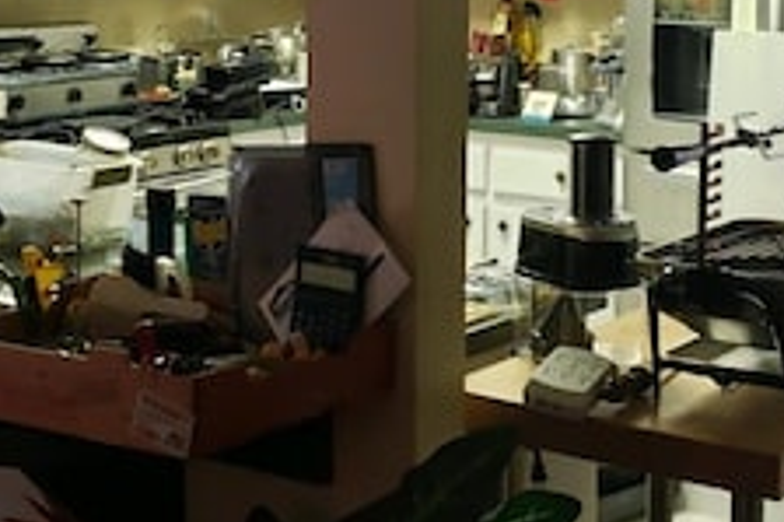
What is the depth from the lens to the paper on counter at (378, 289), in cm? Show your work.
Edges: (276, 340), (382, 234)
Actual span across the line of sight ≈ 18.1 cm
Apparent span = sqrt((382 - 276)^2 + (340 - 234)^2) = 150 px
Focal length ≈ 1720 px
Distance = focal length * actual span / apparent span = 1720 * 18.1 / 150 = 207.5 cm
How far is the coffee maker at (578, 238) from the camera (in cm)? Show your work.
Edges: (607, 134), (537, 360)
Actual span across the line of sight ≈ 33.3 cm
Apparent span = sqrt((607 - 537)^2 + (360 - 134)^2) = 237 px
Distance = focal length * actual span / apparent span = 1720 * 33.3 / 237 = 241.7 cm
